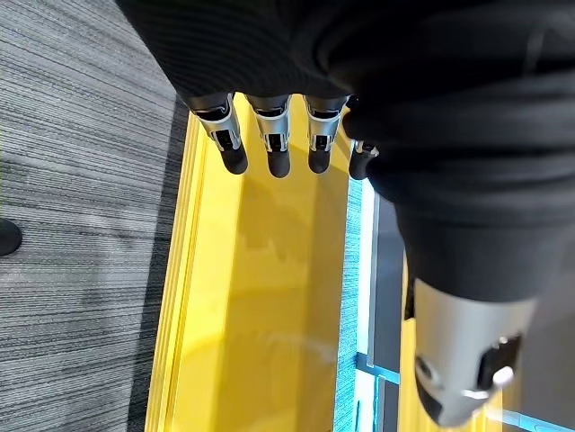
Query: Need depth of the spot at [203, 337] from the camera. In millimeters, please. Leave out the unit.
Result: 369
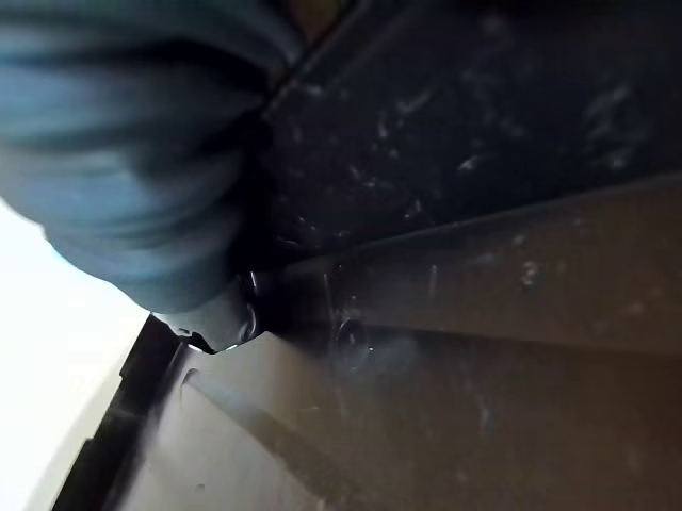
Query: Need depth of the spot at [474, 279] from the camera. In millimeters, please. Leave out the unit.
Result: 55
